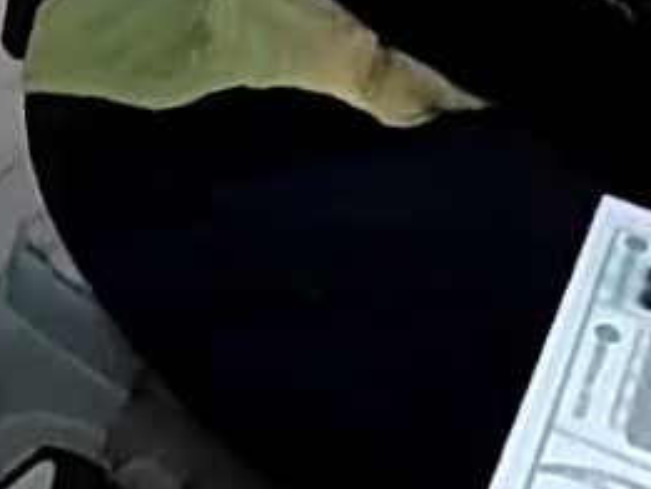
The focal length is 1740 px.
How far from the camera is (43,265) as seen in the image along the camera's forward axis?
41.15 inches

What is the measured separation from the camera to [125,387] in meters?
0.99

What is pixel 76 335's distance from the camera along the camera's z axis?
3.373ft

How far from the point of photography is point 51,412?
3.433 ft

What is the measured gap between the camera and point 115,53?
86.1cm

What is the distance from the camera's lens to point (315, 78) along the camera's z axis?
2.636 ft

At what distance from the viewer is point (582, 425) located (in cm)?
60.4

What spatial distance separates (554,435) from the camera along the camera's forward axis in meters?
0.60

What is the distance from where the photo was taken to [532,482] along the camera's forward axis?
57.4 centimetres
